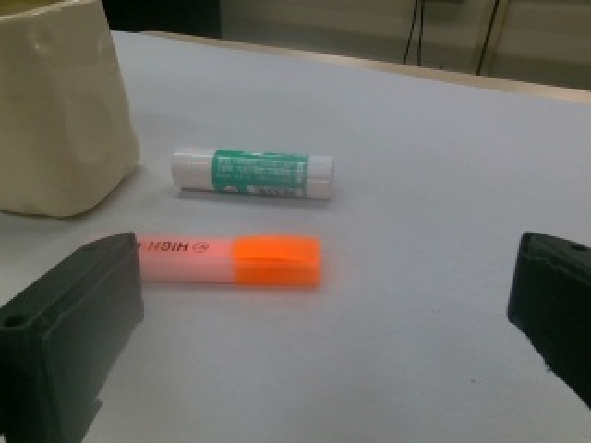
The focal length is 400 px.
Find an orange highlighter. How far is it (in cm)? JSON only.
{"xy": [229, 259], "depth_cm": 18.3}
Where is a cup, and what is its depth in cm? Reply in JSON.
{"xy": [26, 102], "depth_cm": 18.3}
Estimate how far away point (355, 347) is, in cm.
16.0
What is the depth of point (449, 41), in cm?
136.2
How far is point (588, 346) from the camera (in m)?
0.073
